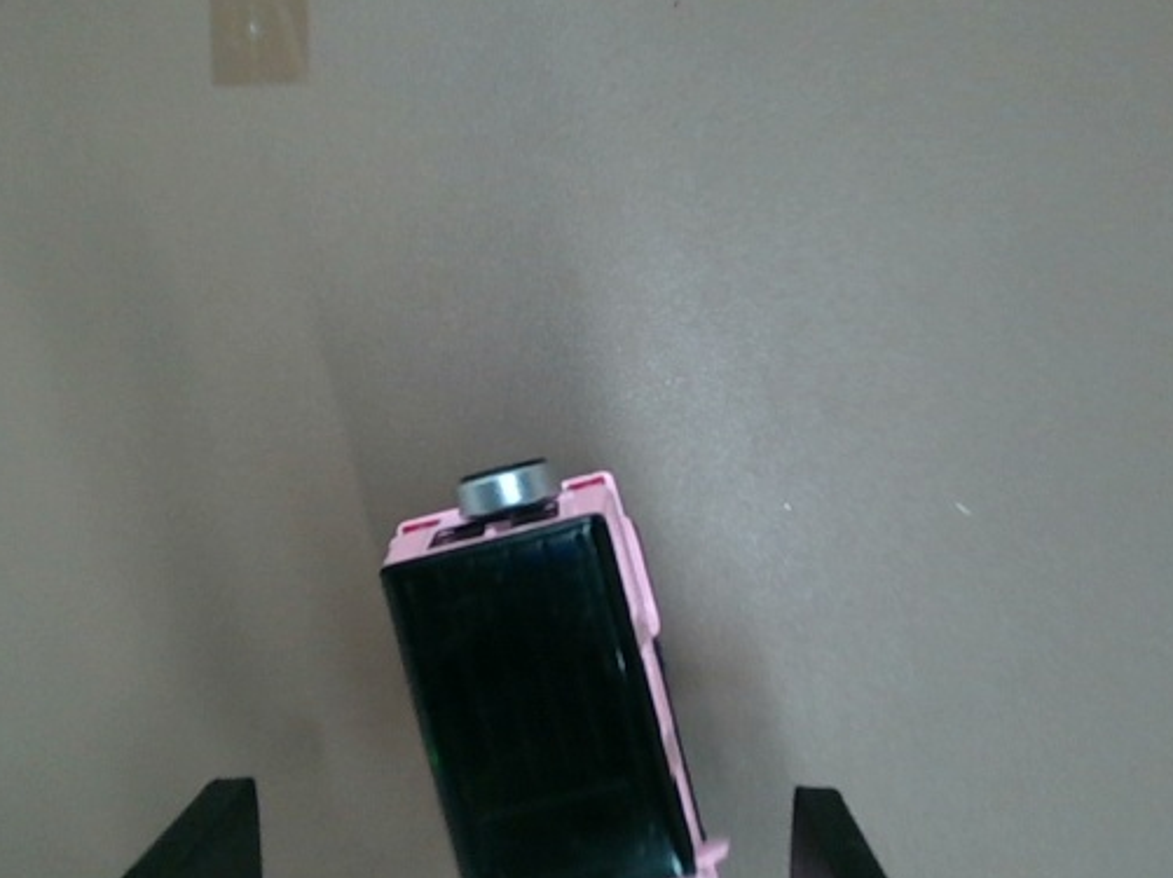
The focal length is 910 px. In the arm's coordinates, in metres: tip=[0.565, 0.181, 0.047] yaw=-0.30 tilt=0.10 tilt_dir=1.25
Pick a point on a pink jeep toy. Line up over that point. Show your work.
Pink jeep toy: at (553, 722)
Spot straight below the gripper: (533, 808)
Gap right in the picture ≈ 0.004 m
Gap up in the picture ≈ 0.017 m
Picture right, in the arm's axes = (cos(yaw), sin(yaw)) = (cos(-0.30), sin(-0.30)) = (0.955, -0.296)
Picture up, in the arm's axes = (-sin(yaw), cos(yaw)) = (0.296, 0.955)
Move = gap right × picture right + gap up × picture up = 0.004 × (0.955, -0.296) + 0.017 × (0.296, 0.955) = (0.009, 0.015) m
New position = tip + move = (0.565, 0.181) + (0.009, 0.015) = (0.574, 0.196) m
Length of the move = √(0.009² + 0.015²) = 0.017 m
Already lined up (within 0.02 m)? 0.017 < 0.02, so yes
